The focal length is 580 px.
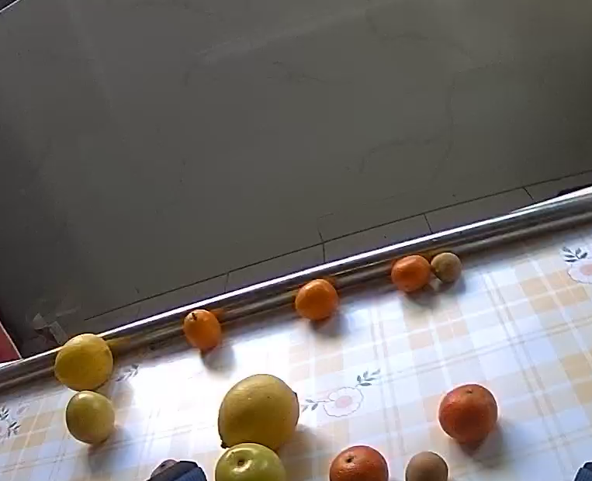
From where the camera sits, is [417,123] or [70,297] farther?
[70,297]

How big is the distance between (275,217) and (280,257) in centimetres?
12.1

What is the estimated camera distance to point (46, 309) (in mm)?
1729

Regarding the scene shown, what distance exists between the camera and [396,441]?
367mm

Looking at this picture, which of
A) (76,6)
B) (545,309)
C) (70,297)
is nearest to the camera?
(545,309)

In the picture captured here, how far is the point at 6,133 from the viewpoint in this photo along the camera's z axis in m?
1.473

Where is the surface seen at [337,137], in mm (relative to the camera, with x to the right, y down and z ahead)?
(102, -265, 1474)

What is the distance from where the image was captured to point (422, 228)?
150.6 centimetres

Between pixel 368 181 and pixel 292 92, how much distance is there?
0.315 metres

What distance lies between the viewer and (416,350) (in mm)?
438

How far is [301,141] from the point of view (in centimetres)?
148.4

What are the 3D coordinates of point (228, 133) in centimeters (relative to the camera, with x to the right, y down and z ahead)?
(-17.7, -27.6, 147.6)

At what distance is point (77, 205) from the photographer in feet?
5.159

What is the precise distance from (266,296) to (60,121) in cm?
116.5

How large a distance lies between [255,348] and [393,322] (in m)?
0.127

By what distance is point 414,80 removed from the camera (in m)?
1.392

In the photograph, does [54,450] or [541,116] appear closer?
[54,450]

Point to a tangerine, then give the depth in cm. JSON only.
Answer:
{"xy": [358, 472], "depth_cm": 32.4}

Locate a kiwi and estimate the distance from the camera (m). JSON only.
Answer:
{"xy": [427, 474], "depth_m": 0.312}
